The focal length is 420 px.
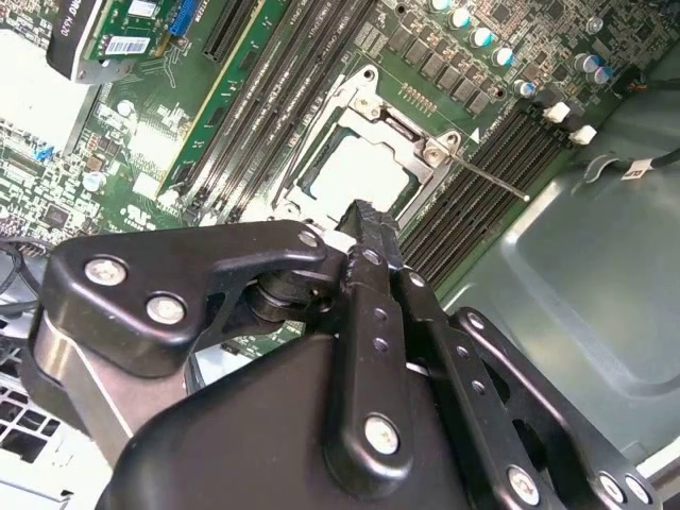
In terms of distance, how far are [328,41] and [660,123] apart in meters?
0.16

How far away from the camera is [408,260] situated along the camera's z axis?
256mm

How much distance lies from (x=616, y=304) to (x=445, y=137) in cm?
11.4

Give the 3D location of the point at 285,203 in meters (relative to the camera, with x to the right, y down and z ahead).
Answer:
(-0.029, -0.027, 0.233)

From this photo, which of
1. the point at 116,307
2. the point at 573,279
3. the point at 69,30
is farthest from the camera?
the point at 573,279

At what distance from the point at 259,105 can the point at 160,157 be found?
61 millimetres

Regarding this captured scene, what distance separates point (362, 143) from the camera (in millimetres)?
219

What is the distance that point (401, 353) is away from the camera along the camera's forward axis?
0.273 ft

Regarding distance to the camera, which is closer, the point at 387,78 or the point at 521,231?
the point at 387,78

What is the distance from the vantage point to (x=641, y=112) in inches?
8.18

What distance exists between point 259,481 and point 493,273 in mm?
214

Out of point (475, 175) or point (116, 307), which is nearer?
point (116, 307)

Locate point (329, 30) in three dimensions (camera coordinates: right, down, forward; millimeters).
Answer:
(-4, -106, 199)

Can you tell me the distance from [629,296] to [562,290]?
0.104ft

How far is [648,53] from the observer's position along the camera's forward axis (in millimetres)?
211

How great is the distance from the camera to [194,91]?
210 mm

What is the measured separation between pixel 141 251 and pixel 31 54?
0.18m

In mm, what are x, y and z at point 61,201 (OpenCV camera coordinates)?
(-154, -29, 233)

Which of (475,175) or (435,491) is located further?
(475,175)

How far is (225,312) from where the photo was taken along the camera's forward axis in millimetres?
96

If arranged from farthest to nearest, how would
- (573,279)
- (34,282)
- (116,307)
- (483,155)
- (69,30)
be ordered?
1. (34,282)
2. (483,155)
3. (573,279)
4. (69,30)
5. (116,307)

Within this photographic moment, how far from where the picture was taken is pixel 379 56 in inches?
8.13

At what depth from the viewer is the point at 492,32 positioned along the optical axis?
203 mm
